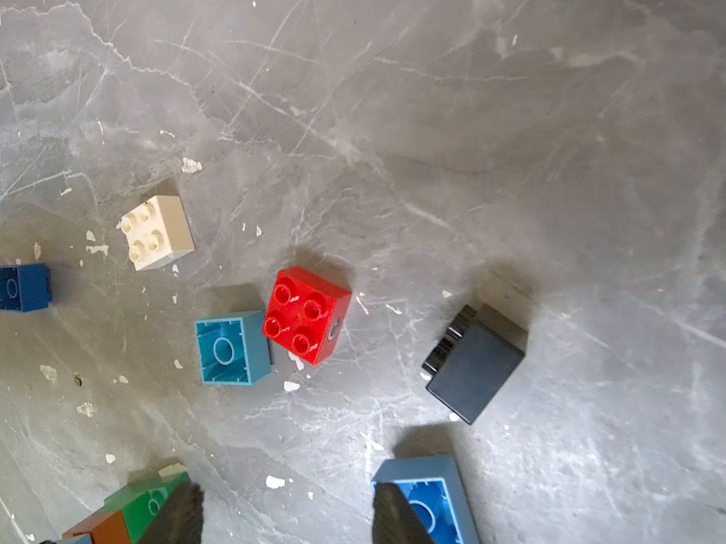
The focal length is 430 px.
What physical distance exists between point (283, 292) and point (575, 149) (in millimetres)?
128

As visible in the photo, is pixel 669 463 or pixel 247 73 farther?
pixel 247 73

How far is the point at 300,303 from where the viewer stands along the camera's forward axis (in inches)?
7.90

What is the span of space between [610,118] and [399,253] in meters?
0.09

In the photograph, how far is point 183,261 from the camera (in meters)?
0.25

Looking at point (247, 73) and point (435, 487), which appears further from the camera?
point (247, 73)

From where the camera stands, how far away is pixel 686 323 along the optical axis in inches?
6.91

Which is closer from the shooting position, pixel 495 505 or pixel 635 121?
pixel 635 121

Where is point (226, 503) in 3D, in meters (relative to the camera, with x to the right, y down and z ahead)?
(-0.081, 0.128, 0.251)

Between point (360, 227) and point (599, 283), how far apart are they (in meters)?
0.09

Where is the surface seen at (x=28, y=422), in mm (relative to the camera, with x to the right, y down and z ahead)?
(-276, 117, 317)

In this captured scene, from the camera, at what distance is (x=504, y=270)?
0.628ft

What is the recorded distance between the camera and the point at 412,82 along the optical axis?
196 millimetres

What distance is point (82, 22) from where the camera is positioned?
259mm

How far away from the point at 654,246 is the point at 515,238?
1.69 inches

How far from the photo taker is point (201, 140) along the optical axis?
0.23m

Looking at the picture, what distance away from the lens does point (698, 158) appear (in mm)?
170

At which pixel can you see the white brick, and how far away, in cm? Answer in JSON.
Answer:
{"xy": [157, 231], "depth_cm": 22.4}
